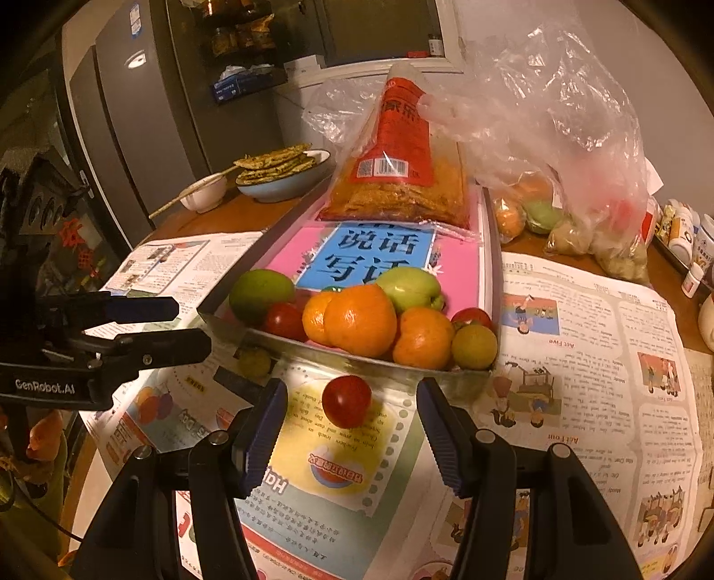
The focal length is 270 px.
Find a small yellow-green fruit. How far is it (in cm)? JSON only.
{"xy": [255, 362], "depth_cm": 18.8}
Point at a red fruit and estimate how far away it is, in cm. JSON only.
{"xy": [347, 399], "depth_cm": 14.7}
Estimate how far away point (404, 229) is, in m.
0.290
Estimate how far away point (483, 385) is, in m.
0.133
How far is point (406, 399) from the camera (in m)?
0.167
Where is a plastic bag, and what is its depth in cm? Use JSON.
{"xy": [558, 147], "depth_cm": 17.0}
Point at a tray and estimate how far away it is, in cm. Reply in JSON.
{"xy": [357, 359], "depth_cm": 14.8}
